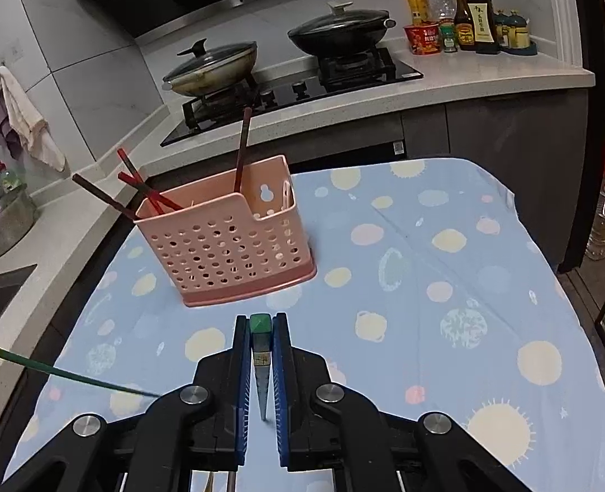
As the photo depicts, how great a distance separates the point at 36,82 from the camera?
66.7cm

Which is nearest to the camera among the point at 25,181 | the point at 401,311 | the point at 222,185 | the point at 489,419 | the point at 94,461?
the point at 94,461

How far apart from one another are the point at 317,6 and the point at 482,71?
26.63 inches

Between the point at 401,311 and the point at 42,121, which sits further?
the point at 42,121

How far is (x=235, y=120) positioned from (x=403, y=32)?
787 millimetres

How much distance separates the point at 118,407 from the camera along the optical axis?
334 millimetres

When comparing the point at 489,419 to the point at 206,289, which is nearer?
the point at 489,419

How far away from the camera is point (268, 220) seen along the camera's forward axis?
38.0 cm

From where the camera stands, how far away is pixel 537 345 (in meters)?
0.277

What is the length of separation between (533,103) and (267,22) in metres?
0.961

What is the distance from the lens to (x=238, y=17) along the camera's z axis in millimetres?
1092

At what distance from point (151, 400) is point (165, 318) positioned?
0.129 meters

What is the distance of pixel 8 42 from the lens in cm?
57.2

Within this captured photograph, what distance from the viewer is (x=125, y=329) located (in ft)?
1.425

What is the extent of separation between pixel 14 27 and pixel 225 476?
3.661ft

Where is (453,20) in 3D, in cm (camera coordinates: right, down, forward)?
(55.4, -77.1, 93.5)

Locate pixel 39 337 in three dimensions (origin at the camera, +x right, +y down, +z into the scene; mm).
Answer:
(-426, 156, 434)

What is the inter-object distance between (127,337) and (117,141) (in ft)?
2.564

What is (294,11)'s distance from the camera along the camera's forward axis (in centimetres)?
108.2

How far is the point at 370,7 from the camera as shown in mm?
1064

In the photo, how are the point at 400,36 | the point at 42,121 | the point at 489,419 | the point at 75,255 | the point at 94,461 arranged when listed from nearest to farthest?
the point at 94,461, the point at 489,419, the point at 75,255, the point at 42,121, the point at 400,36

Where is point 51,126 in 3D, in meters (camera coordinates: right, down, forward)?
(-0.708, -0.345, 0.754)

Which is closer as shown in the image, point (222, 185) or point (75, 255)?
point (222, 185)
